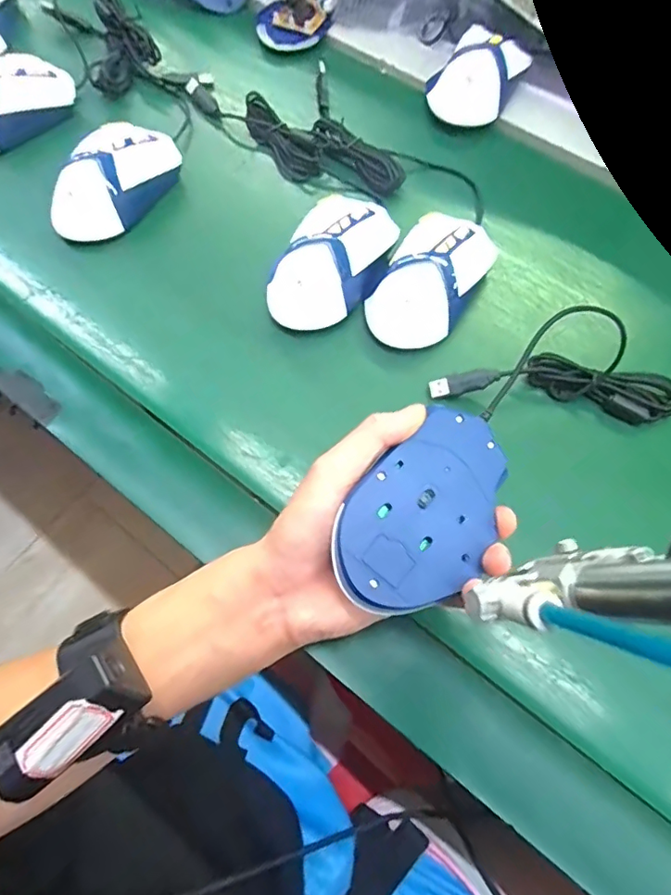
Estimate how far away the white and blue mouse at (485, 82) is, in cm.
48.5
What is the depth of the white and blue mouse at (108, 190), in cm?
43.2
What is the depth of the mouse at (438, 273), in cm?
39.3
